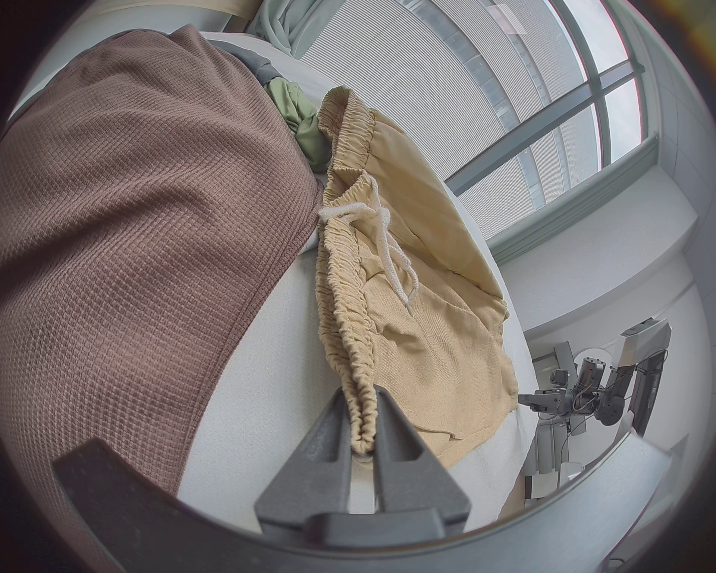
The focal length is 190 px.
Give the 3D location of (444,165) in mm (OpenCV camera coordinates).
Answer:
(628, -876, 1174)

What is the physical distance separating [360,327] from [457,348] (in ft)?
0.55

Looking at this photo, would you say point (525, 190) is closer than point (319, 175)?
No

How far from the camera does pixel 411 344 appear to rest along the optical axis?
129 mm

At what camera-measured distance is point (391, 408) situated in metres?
0.07

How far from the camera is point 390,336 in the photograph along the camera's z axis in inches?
4.64

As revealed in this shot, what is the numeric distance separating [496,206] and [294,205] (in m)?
1.88

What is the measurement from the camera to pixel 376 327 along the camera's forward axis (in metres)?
0.11

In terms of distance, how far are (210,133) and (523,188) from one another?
196.8cm

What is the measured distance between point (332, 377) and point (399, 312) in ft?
0.20

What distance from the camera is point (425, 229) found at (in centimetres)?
18.8

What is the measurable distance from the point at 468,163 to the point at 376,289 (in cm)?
159.3

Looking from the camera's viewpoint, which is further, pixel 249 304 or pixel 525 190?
pixel 525 190

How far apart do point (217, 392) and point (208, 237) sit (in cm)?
6.3

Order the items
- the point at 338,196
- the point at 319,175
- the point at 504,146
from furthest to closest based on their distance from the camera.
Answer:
the point at 504,146, the point at 319,175, the point at 338,196

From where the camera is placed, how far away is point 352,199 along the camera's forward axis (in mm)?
129

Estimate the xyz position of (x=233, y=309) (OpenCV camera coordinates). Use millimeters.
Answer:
(-50, 9, 69)

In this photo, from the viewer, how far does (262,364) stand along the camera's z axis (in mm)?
82

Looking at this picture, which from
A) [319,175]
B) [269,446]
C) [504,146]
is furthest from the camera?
[504,146]

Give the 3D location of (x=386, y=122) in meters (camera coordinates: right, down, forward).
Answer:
(0.028, -0.158, 0.149)

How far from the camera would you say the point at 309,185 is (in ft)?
0.40

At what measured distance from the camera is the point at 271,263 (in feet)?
0.28

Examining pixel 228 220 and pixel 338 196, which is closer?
pixel 228 220
